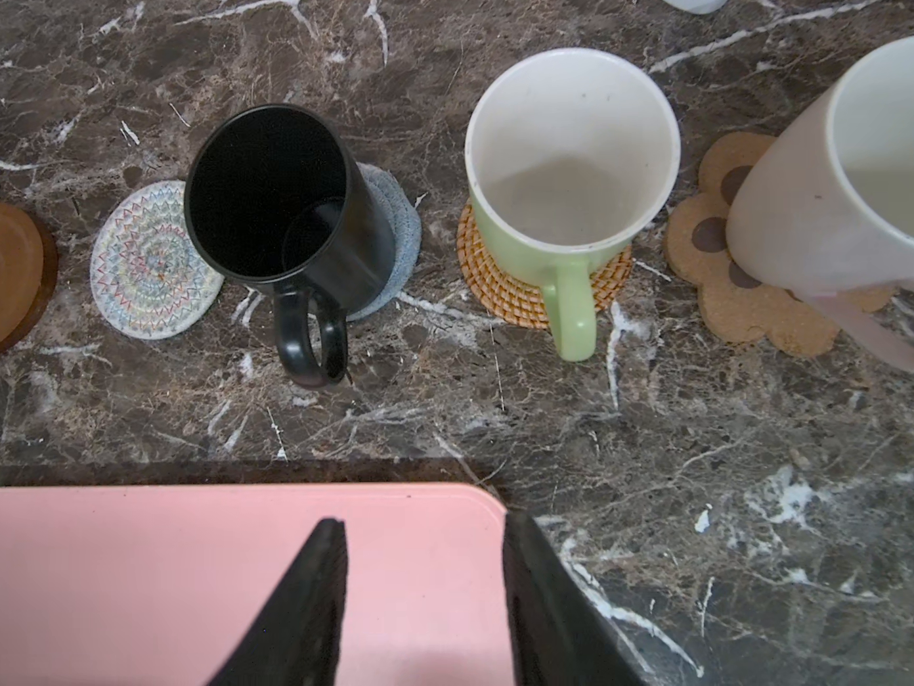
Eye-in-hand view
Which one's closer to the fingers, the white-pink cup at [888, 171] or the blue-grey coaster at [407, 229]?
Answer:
the blue-grey coaster
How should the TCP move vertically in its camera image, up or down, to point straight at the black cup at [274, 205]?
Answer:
up
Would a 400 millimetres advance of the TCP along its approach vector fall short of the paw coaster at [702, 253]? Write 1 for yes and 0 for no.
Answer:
0
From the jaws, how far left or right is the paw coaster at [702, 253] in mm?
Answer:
162 millimetres to the right
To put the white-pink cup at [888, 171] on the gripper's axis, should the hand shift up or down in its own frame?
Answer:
up
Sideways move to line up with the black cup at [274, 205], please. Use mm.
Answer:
93 millimetres to the left
